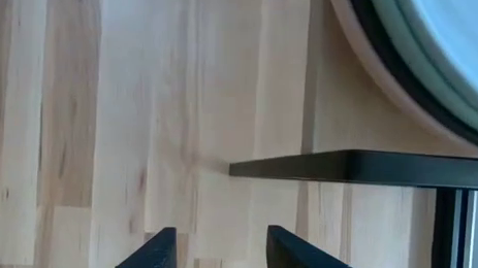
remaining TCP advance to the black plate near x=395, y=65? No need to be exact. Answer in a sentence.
The forward distance from the fingertips along the approach axis to the black plate is 25 mm.
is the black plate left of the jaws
No.
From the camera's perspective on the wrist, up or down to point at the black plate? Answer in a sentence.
In the wrist camera image, pointing straight at the black plate requires the gripper to move up.
